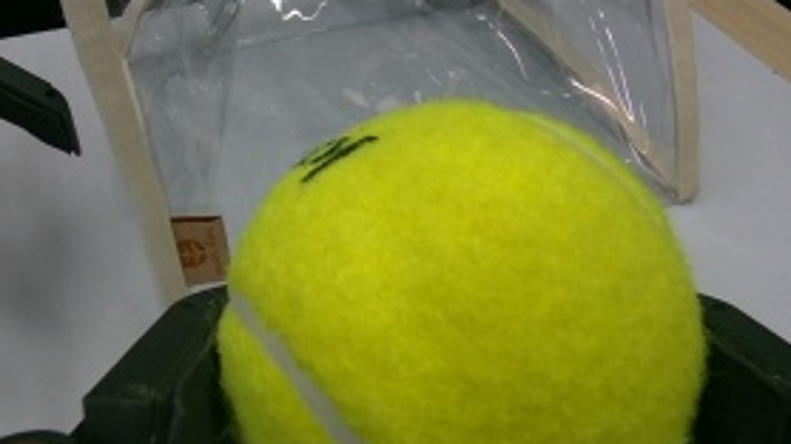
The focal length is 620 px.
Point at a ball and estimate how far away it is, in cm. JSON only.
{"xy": [462, 345], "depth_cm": 6.5}
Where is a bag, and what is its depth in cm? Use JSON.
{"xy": [405, 64], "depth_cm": 36.5}
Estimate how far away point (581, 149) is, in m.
0.076
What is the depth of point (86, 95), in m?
0.345
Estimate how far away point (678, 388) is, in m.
0.073
